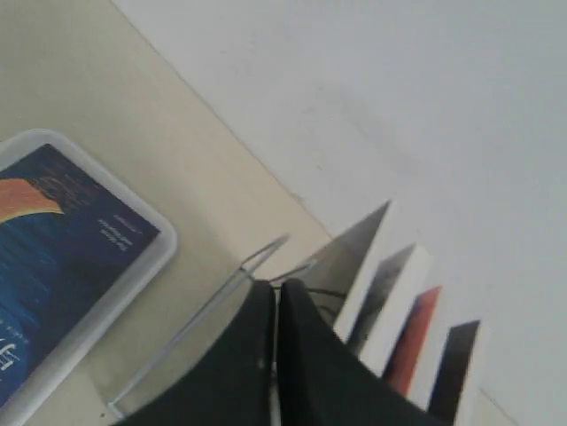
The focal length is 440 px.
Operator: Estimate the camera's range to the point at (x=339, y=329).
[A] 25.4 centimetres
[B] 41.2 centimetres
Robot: [A]
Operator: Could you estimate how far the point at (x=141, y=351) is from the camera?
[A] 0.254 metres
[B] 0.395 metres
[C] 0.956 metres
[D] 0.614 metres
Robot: [B]
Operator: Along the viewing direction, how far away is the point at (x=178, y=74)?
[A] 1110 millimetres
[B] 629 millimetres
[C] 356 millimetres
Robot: [B]
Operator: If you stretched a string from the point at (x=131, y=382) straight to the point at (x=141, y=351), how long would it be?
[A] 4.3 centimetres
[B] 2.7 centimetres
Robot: [B]
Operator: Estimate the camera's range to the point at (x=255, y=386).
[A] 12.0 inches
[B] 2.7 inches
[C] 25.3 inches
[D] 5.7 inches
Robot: [B]
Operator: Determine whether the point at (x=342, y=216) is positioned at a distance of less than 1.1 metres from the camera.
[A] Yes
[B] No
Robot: [A]
